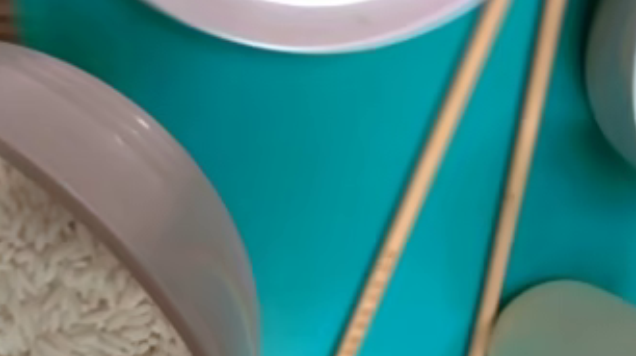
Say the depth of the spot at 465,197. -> About 250 millimetres from the camera.
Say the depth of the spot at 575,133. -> About 251 millimetres from the camera.
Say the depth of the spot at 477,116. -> About 243 millimetres from the camera.
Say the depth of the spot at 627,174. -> About 259 millimetres from the camera.
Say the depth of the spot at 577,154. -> About 254 millimetres from the camera.
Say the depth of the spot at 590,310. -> About 237 millimetres from the camera.
